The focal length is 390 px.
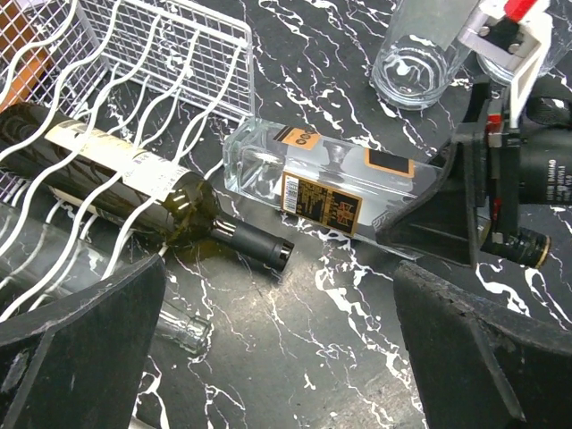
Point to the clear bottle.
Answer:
(323, 183)

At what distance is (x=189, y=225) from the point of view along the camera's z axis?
1.129 ft

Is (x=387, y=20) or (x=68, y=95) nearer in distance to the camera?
(x=68, y=95)

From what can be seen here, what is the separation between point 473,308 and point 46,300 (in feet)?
1.153

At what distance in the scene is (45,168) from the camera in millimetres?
343

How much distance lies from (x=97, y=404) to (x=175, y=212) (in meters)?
0.253

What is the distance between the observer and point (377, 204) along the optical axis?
0.309m

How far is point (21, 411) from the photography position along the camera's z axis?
67 mm

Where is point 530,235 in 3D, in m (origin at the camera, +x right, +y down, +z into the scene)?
(0.183, 0.016, 0.289)

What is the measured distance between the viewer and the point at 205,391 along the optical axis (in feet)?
1.140

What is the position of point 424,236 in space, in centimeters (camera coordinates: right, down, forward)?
(10.3, 1.6, 28.9)

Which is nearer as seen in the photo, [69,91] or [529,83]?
[529,83]

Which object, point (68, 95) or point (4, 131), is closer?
point (4, 131)

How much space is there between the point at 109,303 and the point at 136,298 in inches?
0.71

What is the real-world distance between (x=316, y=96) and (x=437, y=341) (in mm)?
410

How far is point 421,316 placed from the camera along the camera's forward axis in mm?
120

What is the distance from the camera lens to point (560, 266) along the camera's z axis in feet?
1.352

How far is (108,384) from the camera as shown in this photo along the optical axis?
10.2cm
